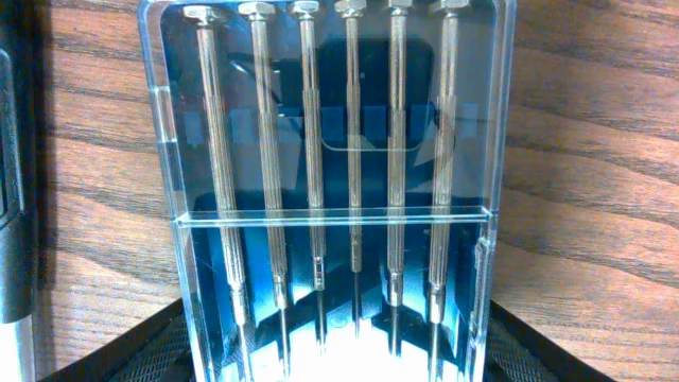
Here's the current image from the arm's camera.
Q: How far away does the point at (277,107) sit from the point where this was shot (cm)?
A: about 7.2 centimetres
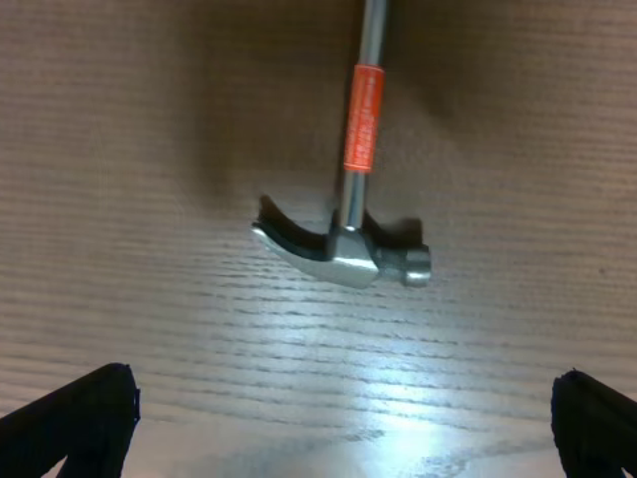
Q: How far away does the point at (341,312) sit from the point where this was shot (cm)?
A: about 17.5 centimetres
